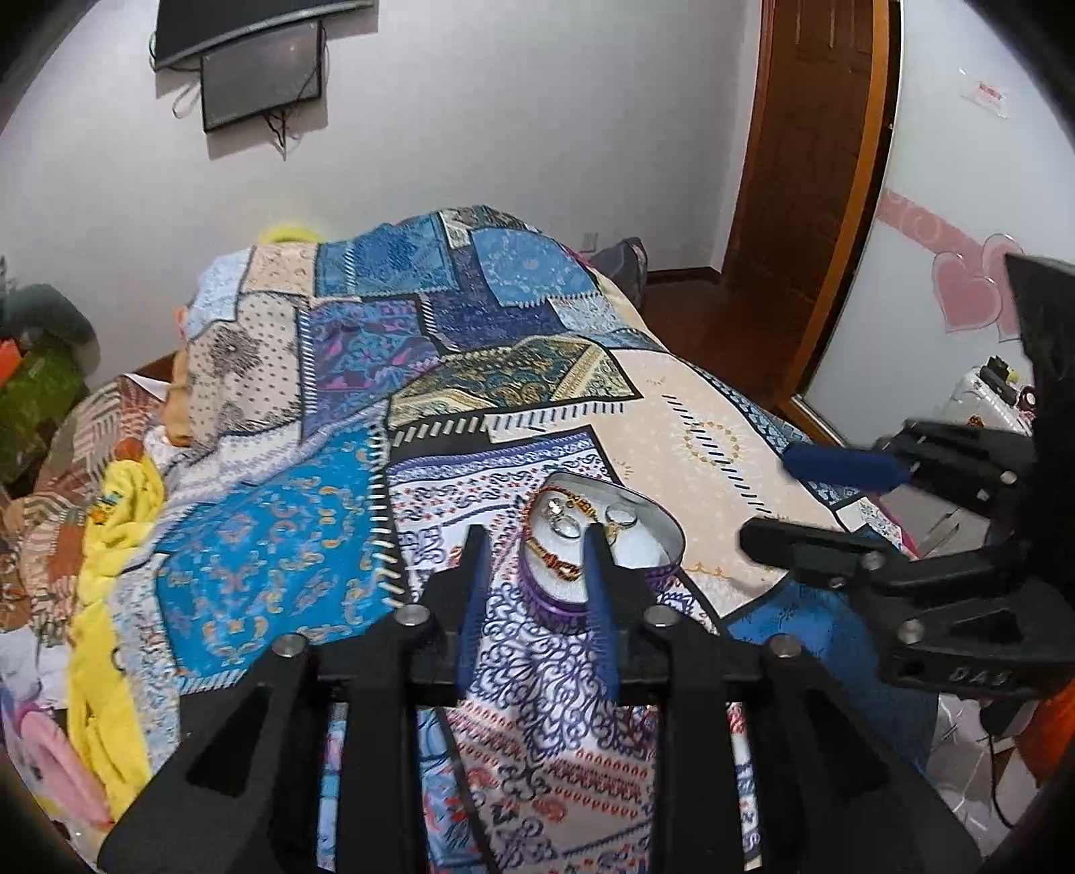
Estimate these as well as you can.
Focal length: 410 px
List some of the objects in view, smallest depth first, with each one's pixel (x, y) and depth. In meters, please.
beaded bracelet: [568, 571], 0.222 m
purple heart-shaped box: [654, 544], 0.247 m
patchwork blanket: [359, 405], 0.428 m
yellow cloth: [281, 233], 1.092 m
gray bag: [625, 263], 1.527 m

